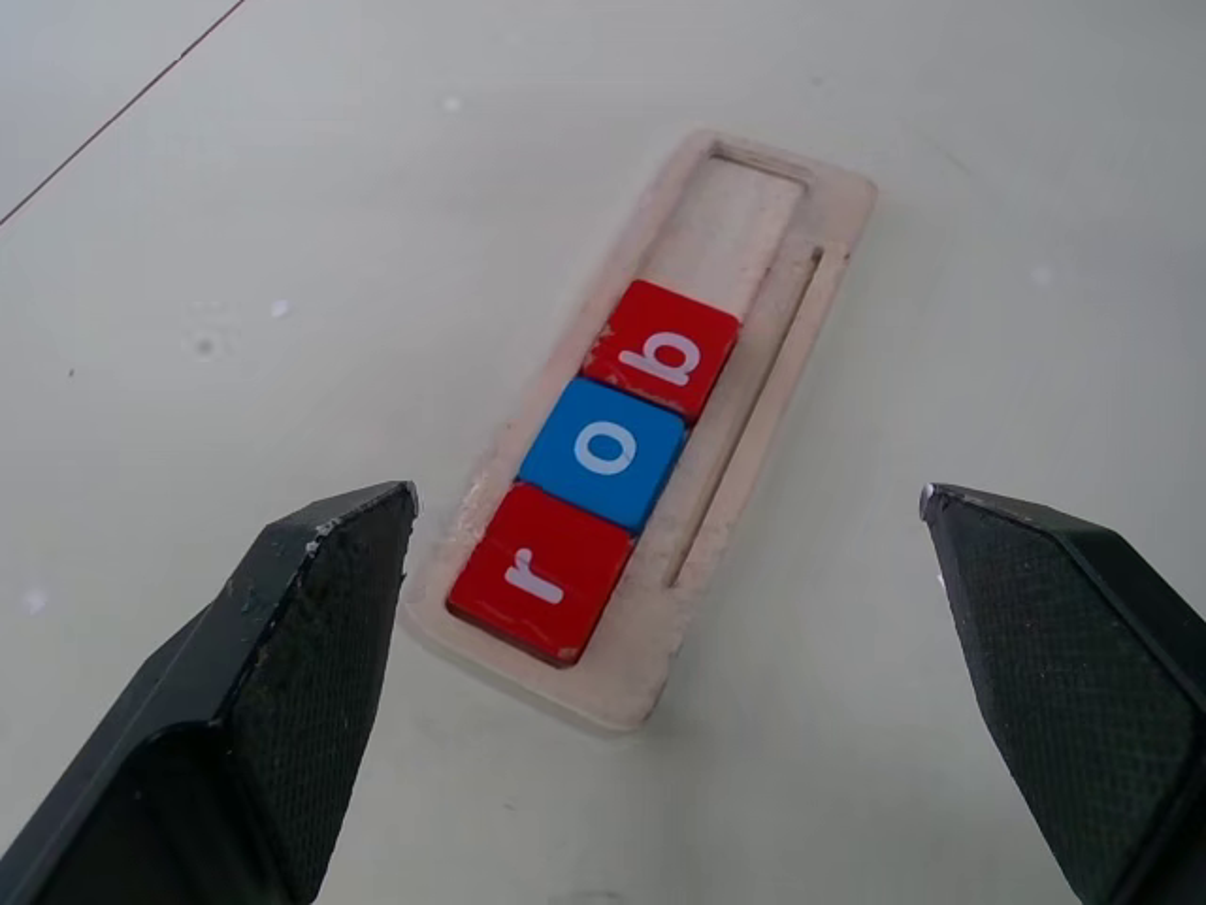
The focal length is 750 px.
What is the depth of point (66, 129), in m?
0.240
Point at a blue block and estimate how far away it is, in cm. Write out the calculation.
Pixel: (605, 451)
Edges: (545, 424), (665, 478)
Apparent span = √((665 - 545)² + (478 - 424)²) = 132 px
Real span ≈ 3.2 cm
Depth = focal length · real span / apparent span = 750 · 3.2 / 132 = 18.2 cm
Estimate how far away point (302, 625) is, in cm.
6.8
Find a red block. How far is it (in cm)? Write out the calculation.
Pixel: (537, 579)
Edges: (507, 639), (573, 508)
Apparent span = √((573 - 507)² + (639 - 508)²) = 147 px
Real span ≈ 3.2 cm
Depth = focal length · real span / apparent span = 750 · 3.2 / 147 = 16.3 cm
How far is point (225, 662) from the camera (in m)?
0.060
